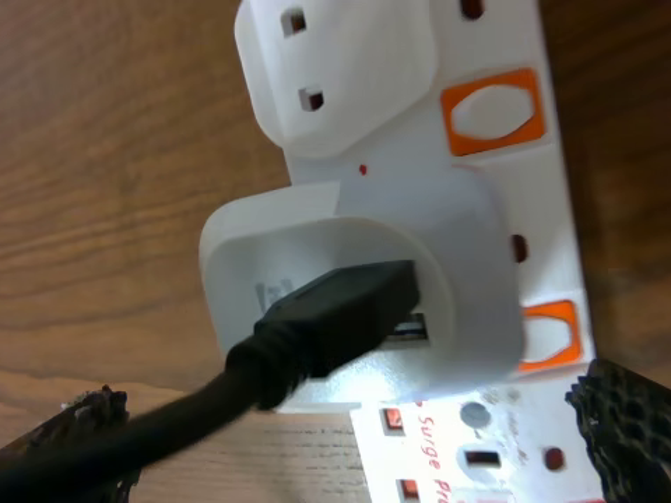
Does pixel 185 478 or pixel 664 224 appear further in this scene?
pixel 185 478

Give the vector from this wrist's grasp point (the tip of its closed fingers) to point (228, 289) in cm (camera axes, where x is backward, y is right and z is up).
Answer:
(-0.3, -2.3, 2.6)

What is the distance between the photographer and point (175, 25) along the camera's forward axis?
154 millimetres

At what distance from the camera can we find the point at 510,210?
103mm

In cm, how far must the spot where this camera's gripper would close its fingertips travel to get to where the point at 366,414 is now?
3.9

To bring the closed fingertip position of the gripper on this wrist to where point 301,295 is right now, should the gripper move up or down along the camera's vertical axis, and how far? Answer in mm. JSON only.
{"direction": "up", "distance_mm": 28}

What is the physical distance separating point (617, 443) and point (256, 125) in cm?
12.9

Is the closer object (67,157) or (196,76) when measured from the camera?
(196,76)

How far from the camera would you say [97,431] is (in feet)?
0.280

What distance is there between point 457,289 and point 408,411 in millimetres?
62

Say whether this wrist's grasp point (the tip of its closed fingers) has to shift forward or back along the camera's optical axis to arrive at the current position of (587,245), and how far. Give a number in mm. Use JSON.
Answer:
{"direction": "forward", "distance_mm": 25}

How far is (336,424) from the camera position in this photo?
0.547 ft

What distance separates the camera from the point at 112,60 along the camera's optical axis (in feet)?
0.547

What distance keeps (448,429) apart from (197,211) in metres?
0.112

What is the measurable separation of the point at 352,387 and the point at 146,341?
0.132 meters

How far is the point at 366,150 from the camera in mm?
109

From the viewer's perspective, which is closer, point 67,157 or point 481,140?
point 481,140

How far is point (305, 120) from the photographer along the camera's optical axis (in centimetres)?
11.2

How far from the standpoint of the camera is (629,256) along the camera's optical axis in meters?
0.118

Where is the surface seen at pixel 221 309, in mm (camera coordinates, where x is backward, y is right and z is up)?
(-102, -26, -13)

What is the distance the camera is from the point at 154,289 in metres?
0.184

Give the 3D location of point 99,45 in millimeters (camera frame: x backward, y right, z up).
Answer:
(-167, -88, 77)

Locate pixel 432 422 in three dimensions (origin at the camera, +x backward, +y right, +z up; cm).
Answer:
(-12.4, 2.7, -4.7)

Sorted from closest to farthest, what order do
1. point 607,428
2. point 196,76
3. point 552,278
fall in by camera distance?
point 607,428
point 552,278
point 196,76

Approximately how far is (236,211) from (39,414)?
212 mm

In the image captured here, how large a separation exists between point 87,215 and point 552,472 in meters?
0.190

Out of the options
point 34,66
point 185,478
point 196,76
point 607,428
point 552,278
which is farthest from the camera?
point 185,478
